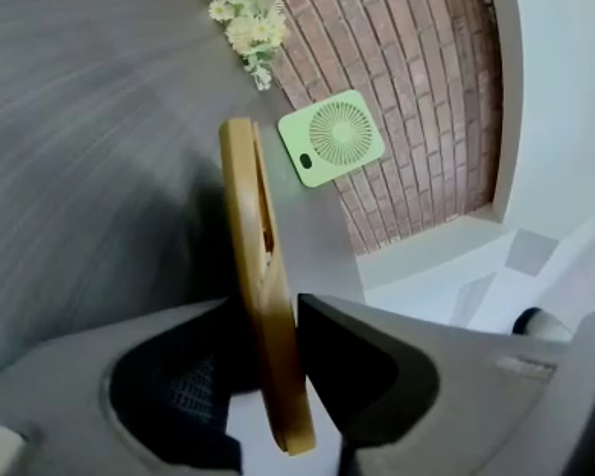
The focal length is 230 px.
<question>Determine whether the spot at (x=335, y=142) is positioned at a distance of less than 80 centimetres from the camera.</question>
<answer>Yes.</answer>
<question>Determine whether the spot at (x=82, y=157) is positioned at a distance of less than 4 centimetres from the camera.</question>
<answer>No.</answer>
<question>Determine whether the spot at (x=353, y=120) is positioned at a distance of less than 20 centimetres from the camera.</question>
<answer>No.</answer>
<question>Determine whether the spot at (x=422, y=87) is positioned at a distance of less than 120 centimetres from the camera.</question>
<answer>Yes.</answer>
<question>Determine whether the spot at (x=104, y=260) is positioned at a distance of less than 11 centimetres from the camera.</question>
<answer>Yes.</answer>
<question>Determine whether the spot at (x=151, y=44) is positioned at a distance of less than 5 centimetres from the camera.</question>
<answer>No.</answer>
